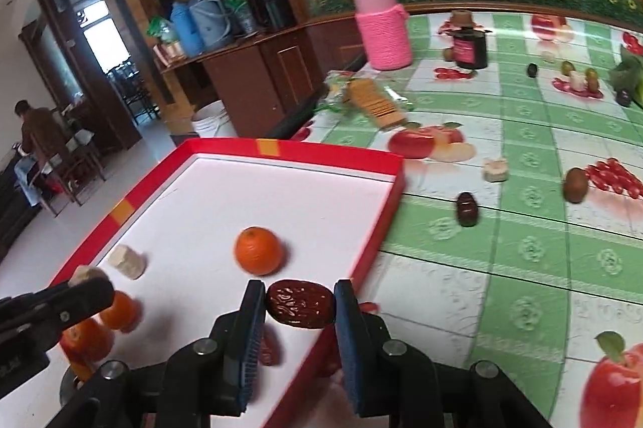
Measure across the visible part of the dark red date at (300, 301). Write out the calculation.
Actual span ≈ 1.8 cm
Opposite edges: (297, 327), (303, 280)
Span in pixels = √((303 − 297)² + (327 − 280)²) = 47 px
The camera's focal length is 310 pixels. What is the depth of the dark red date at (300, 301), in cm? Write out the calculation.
Distance from the camera = focal length × actual span / span in pixels = 310 × 1.8 / 47 = 11.9 cm
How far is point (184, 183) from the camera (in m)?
0.332
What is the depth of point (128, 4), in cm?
146.5
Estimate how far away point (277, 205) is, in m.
0.260
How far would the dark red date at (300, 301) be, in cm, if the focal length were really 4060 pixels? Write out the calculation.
Distance from the camera = focal length × actual span / span in pixels = 4060 × 1.8 / 47 = 155.5 cm
